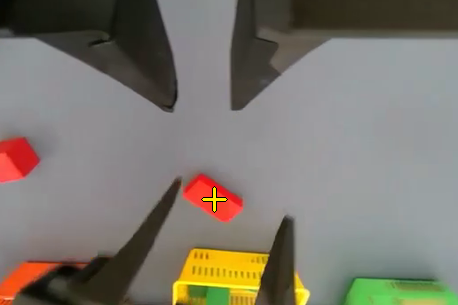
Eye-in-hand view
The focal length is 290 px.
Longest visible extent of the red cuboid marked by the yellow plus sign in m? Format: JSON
{"estimate_m": 0.064}

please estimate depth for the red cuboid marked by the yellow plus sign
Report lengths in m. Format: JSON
{"estimate_m": 0.305}

